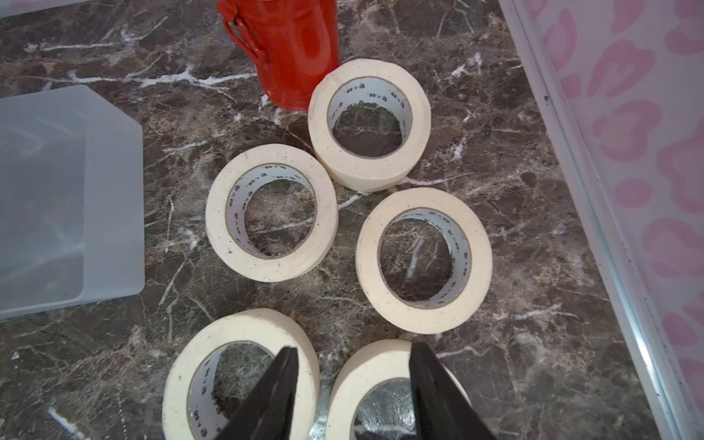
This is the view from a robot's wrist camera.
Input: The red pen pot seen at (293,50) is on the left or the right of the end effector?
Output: left
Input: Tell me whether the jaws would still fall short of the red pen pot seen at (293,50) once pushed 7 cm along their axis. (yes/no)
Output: yes
